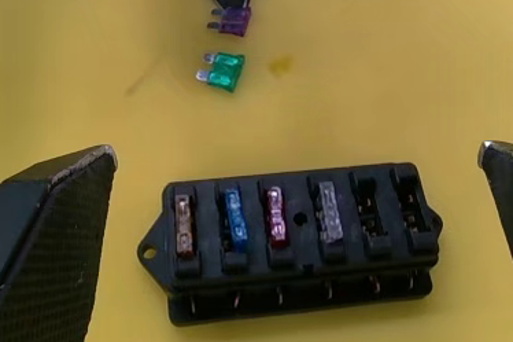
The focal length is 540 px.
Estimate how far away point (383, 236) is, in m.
0.173
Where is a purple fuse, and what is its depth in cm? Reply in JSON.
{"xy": [232, 22], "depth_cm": 24.8}
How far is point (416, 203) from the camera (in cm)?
18.6
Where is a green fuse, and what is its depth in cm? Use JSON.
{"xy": [227, 66], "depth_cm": 23.5}
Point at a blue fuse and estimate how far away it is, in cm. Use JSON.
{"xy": [232, 194], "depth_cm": 17.9}
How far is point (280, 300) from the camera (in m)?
0.179
